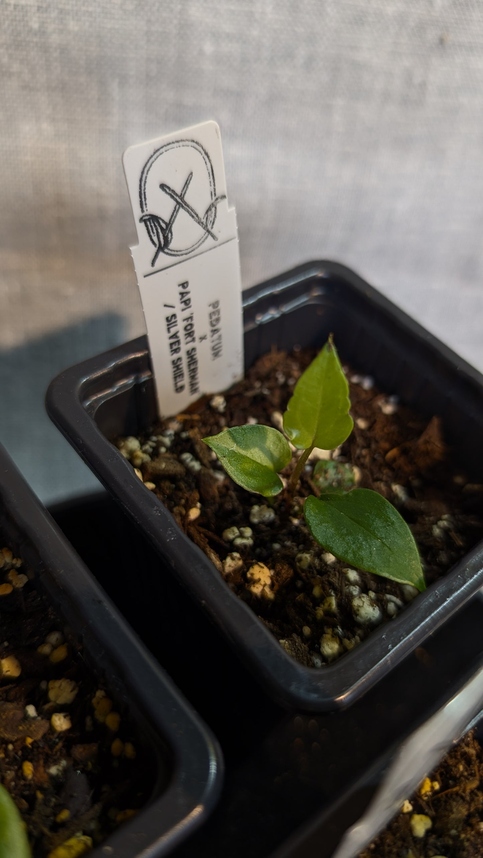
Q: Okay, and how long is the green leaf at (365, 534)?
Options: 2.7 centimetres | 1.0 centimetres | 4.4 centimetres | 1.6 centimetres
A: 2.7 centimetres
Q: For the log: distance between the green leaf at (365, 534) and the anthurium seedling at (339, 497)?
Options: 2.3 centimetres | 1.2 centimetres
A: 1.2 centimetres
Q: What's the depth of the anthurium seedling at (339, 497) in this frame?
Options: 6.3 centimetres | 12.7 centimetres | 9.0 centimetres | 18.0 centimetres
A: 18.0 centimetres
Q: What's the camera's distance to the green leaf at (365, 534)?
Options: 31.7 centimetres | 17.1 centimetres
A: 17.1 centimetres
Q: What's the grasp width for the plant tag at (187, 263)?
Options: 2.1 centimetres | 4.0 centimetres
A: 2.1 centimetres
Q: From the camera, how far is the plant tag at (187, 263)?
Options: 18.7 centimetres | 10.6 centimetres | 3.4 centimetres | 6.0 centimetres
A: 18.7 centimetres
